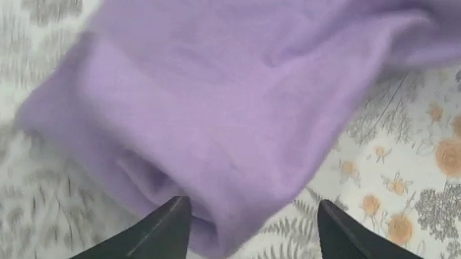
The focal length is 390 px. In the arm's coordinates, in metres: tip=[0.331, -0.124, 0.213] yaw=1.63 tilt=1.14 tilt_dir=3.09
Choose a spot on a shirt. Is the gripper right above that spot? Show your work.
Shirt: pixel (272, 58)
Going straight down, the gripper lands at: (217, 224)
Error right in the image: about 0.041 m
Error up in the image: about 0.126 m
Image right, in the arm's axes = (cos(yaw), sin(yaw)) = (cos(1.63), sin(1.63)) = (-0.059, 0.998)
Image up, in the arm's axes = (-sin(yaw), cos(yaw)) = (-0.998, -0.059)
Move = error right * image right + error up * image up = 0.041 * (-0.059, 0.998) + 0.126 * (-0.998, -0.059) = (-0.128, 0.033) m
New position = tip + move = (0.331, -0.124) + (-0.128, 0.033) = (0.203, -0.091) m
Distance to move = sqrt((-0.128)^2 + 0.033^2) = 0.132 m
Lined up (within 0.02 m)? 0.132 >= 0.02, so no
